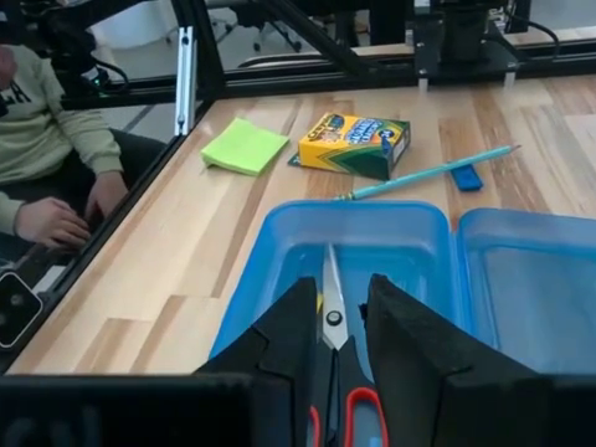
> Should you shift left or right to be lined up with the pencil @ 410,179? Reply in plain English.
My answer: right.
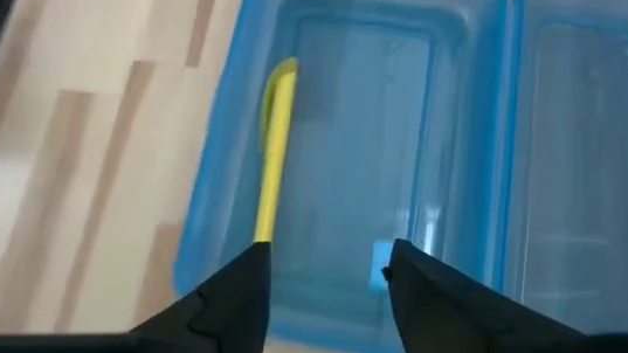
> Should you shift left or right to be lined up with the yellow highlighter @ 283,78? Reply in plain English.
My answer: left.
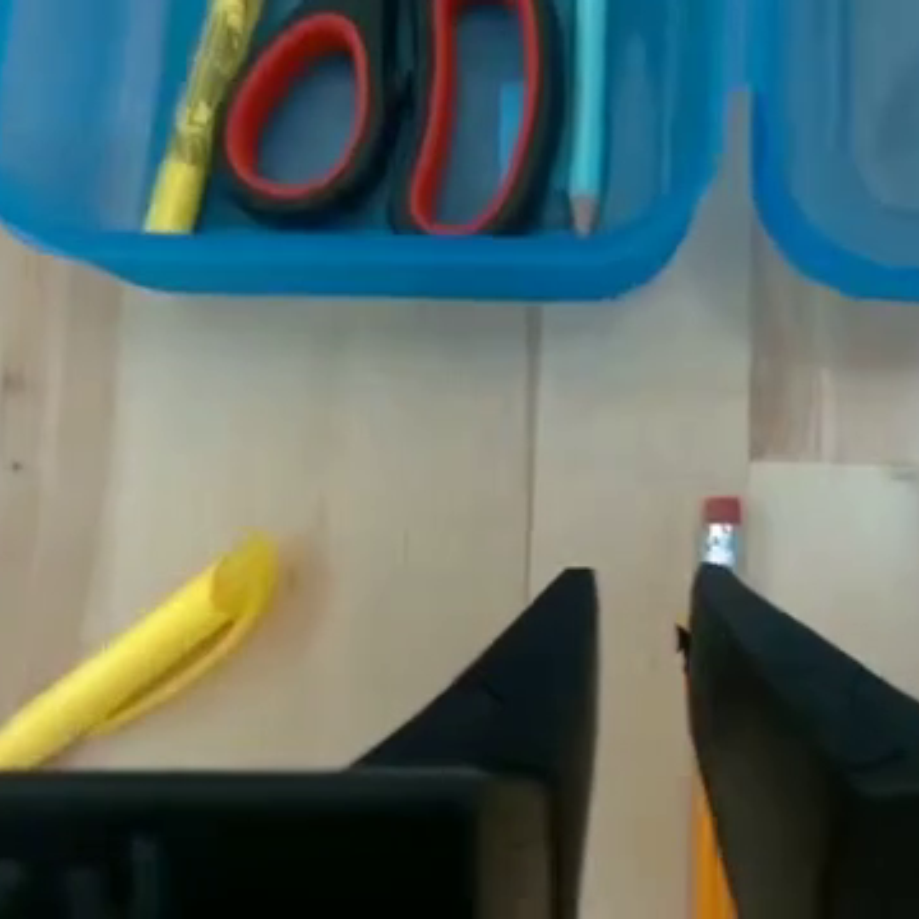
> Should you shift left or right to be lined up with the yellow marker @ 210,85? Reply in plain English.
My answer: left.
